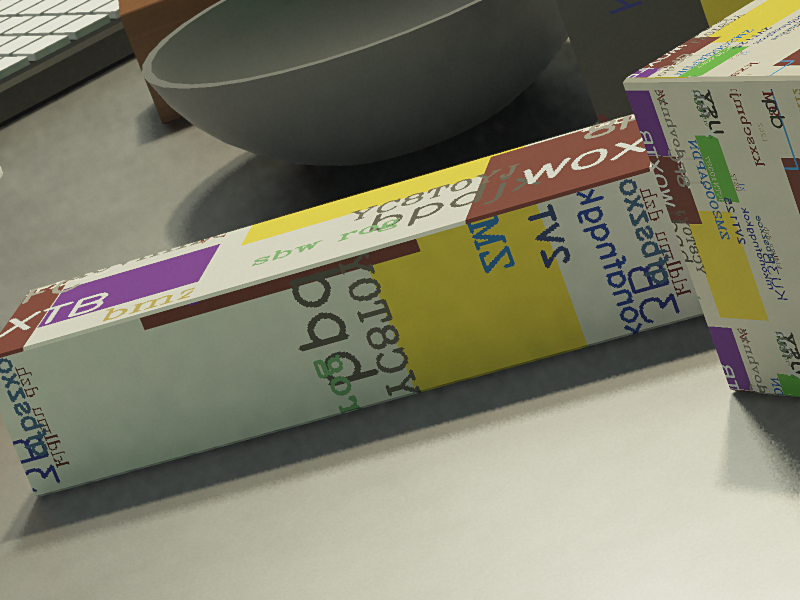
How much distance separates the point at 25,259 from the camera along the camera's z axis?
3.426 feet

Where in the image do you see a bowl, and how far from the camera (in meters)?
[355, 87], 0.959 meters

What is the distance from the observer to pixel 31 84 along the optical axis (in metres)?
1.23

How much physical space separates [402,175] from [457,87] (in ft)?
0.11

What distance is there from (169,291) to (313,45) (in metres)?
0.27

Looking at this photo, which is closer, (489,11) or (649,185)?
(649,185)

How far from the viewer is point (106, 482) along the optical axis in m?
0.83

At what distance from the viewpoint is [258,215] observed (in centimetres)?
99.8

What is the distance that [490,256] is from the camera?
790mm

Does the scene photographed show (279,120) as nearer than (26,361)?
No

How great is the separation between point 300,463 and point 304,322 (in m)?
0.04

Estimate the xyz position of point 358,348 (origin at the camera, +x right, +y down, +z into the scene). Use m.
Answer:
(-0.010, 0.012, 0.804)

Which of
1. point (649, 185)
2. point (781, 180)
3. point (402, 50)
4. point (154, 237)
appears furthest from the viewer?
point (154, 237)

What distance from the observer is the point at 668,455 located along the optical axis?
71.6 cm

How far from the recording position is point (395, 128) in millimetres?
977

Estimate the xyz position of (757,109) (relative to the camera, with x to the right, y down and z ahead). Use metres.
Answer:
(0.073, -0.039, 0.685)

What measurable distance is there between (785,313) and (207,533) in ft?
0.48

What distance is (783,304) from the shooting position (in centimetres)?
70.8
